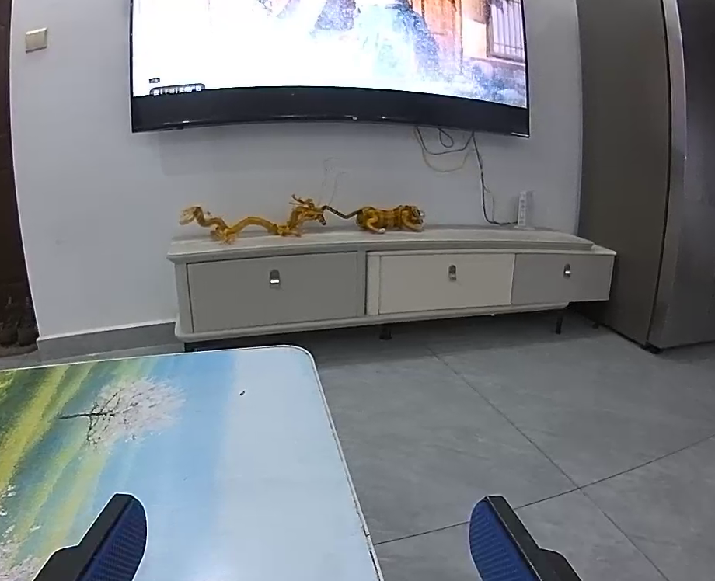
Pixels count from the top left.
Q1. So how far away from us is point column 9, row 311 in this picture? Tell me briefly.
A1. 5.9 feet.

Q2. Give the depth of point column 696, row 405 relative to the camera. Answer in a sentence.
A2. The camera is 4.5 feet from point column 696, row 405.

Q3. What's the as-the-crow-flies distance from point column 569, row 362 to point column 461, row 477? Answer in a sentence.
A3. It's about 2.8 feet.

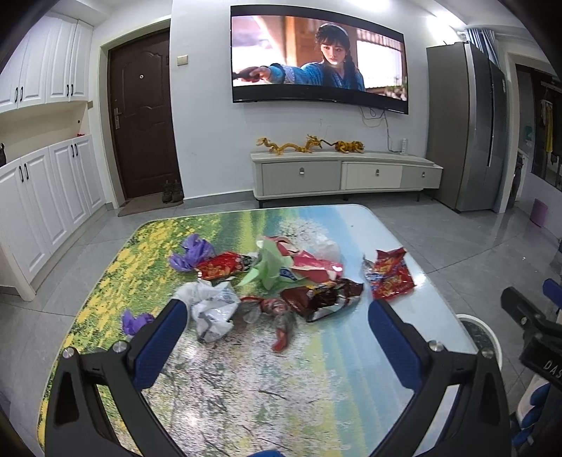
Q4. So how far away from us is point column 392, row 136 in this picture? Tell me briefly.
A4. 5.5 feet.

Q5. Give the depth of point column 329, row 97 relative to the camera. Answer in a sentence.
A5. The camera is 4.6 feet from point column 329, row 97.

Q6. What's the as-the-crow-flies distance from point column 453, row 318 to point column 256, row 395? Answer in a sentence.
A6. It's about 0.9 feet.

